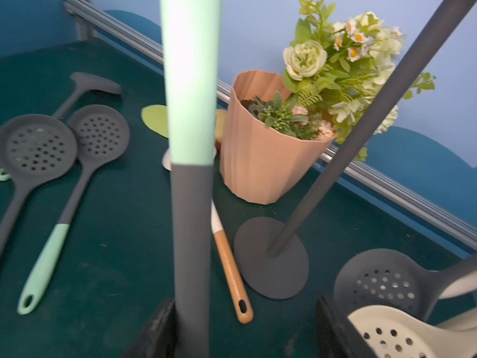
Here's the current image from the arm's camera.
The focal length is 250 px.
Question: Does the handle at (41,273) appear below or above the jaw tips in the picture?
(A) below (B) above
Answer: B

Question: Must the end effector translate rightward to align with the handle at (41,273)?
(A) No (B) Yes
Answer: A

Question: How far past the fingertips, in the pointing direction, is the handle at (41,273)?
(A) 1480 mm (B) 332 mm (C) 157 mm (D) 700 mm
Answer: C

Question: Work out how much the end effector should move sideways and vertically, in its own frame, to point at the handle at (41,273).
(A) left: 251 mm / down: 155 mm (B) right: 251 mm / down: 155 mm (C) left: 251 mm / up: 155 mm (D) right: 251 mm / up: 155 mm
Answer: A

